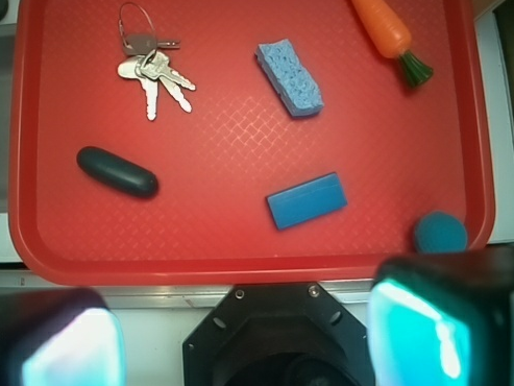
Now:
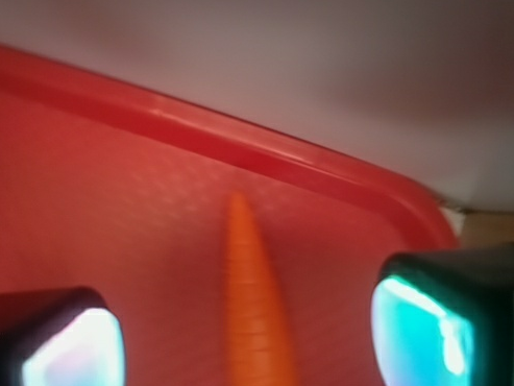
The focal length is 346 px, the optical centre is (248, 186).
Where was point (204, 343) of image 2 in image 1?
[376, 53]
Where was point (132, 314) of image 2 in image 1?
[336, 49]
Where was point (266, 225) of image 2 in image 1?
out of view
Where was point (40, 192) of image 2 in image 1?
[269, 7]
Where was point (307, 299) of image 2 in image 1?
[416, 21]
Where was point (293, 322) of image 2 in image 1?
[414, 33]
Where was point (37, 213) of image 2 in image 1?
[271, 17]
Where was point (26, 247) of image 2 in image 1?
[272, 34]
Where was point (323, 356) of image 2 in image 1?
[435, 46]
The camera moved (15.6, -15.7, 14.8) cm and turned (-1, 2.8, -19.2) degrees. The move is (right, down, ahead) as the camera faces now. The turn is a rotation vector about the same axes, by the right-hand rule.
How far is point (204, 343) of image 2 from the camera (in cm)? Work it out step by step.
Match in image 1: (376, 53)
Lens distortion: small
With the camera's turn undone = (376, 53) rotated by (1, -2.8, 19.2) degrees = (395, 95)
Disparity in y = 95 - 343 = -248 px
Pixels from centre = 95 - 186 = -91 px
Depth = (focal length * move down - pixels from centre * move ahead) / disparity = (346 * (-15.7) - (-91) * 14.8) / (-248) = (-5432.2 - (-1346.8)) / (-248) = -4085.4 / (-248) = 16.5 cm
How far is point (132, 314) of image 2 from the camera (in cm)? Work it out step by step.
Match in image 1: (336, 49)
Lens distortion: small
With the camera's turn undone = (336, 49) rotated by (1, -2.8, 19.2) degrees = (360, 78)
Disparity in y = 78 - 314 = -236 px
Pixels from centre = 78 - 186 = -108 px
Depth = (focal length * move down - pixels from centre * move ahead) / disparity = (346 * (-15.7) - (-108) * 14.8) / (-236) = (-5432.2 - (-1598.4)) / (-236) = -3833.8 / (-236) = 16.2 cm
